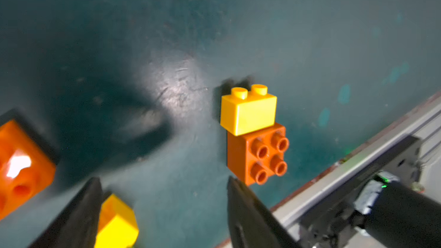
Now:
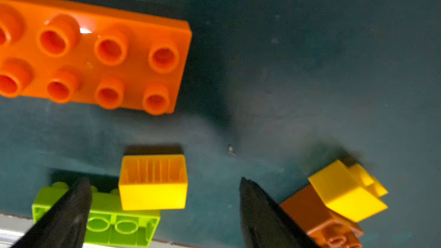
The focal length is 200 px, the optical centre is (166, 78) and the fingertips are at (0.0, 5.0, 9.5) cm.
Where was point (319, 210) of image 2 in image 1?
[239, 141]
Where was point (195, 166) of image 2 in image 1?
[134, 192]
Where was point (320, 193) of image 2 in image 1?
[229, 129]
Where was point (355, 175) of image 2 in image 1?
[236, 97]
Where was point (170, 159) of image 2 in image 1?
[105, 207]
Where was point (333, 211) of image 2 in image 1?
[246, 134]
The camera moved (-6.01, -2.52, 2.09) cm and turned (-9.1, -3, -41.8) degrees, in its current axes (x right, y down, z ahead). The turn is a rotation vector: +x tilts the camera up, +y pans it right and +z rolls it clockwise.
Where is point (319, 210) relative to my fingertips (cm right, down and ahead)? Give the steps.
Match in image 1: (239, 141)
Lens distortion: small
With the camera's turn undone = (239, 141) rotated by (9.1, 3, 41.8) degrees = (198, 145)
Shift in x = 198 - 319 = -121 px
Pixels from centre = 198 - 166 = 32 px
Depth = (focal length * move right - pixels from centre * move ahead) / shift = (200 * (-6.01) - 32 * 2.09) / (-121) = (-1202 - 66.88) / (-121) = -1268.88 / (-121) = 10.5 cm
Right of the camera ≈ 8.1 cm
Down from the camera ≈ 6.5 cm
From the fingertips = (right, down, depth) - fingertips = (8.1, 6.5, 10.5) - (0.0, 5.0, 9.5) = (8.1, 1.5, 1.0) cm
Between the fingers? no
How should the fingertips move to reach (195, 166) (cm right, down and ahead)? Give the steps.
Match in image 1: (134, 192)
Lens distortion: small
With the camera's turn undone = (134, 192) rotated by (9.1, 3, 41.8) degrees = (93, 112)
Shift in x = 93 - 195 = -102 px
Pixels from centre = 93 - 166 = -73 px
Depth = (focal length * move right - pixels from centre * move ahead) / shift = (200 * (-6.01) - (-73) * 2.09) / (-102) = (-1202 - (-152.57)) / (-102) = -1049.43 / (-102) = 10.3 cm
Right of the camera ≈ 1.5 cm
Down from the camera ≈ 4.2 cm
From the fingertips = (right, down, depth) - fingertips = (1.5, 4.2, 10.3) - (0.0, 5.0, 9.5) = (1.5, -0.8, 0.8) cm
Between the fingers? maybe
